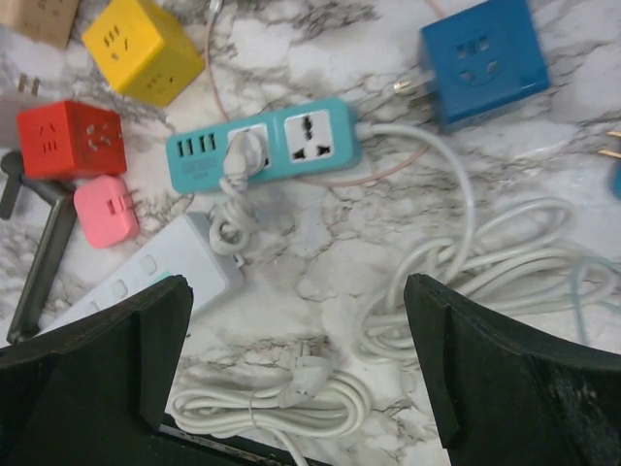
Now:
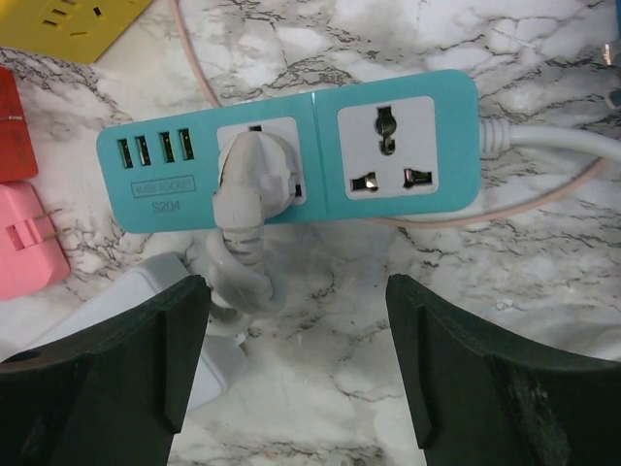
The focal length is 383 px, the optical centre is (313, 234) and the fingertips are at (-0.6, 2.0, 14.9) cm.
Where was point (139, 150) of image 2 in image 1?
[187, 147]
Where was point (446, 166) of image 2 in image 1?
[337, 143]
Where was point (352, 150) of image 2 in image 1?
[292, 139]
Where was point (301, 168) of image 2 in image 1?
[268, 149]
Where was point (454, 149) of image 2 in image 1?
[338, 134]
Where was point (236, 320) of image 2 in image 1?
[235, 243]
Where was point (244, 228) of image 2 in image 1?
[237, 173]
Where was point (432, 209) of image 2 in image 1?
[332, 165]
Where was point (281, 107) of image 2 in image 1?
[259, 119]
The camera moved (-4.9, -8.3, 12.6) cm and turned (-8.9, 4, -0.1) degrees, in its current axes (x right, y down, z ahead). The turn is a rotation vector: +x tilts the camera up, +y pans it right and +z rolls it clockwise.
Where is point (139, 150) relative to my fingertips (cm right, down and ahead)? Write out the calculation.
In image 1: (187, 147)
Lens distortion: small
Corrected for the turn = (187, 147) rotated by (8.9, -4, 0.1) degrees = (150, 78)
Disparity in y = 78 - 150 = -72 px
Pixels from centre = 78 - 234 = -156 px
Depth = (focal length × move down - pixels from centre × move ahead) / disparity = (383 × (-8.3) - (-156) × 12.6) / (-72) = (-3178.9 - (-1965.6)) / (-72) = -1213.3 / (-72) = 16.9 cm
Right of the camera = (x - centre x) × depth / focal length = (139 - 313) × 16.9 / 383 = -7.7 cm
Down from the camera = (y - centre y) × depth / focal length = (150 - 234) × 16.9 / 383 = -3.7 cm
From the fingertips = (right, down, depth) - fingertips = (-7.7, -3.7, 16.9) - (-0.6, 2.0, 14.9) = (-7.1, -5.7, 2.0) cm
If I closed now, would that point be between the fingertips? no
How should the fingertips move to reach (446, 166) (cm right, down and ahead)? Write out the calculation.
In image 1: (337, 143)
Lens distortion: small
Corrected for the turn = (337, 143) rotated by (8.9, -4, 0.1) degrees = (311, 77)
Disparity in x = 311 - 446 = -135 px
Pixels from centre = 311 - 313 = -2 px
Depth = (focal length × move right - pixels from centre × move ahead) / disparity = (383 × (-4.9) - (-2) × 12.6) / (-135) = (-1876.7 - (-25.2)) / (-135) = -1851.5 / (-135) = 13.7 cm
Right of the camera = (x - centre x) × depth / focal length = (446 - 313) × 13.7 / 383 = 4.8 cm
Down from the camera = (y - centre y) × depth / focal length = (166 - 234) × 13.7 / 383 = -2.4 cm
From the fingertips = (right, down, depth) - fingertips = (4.8, -2.4, 13.7) - (-0.6, 2.0, 14.9) = (5.4, -4.4, -1.2) cm
If I closed now, would that point be between the fingertips? no
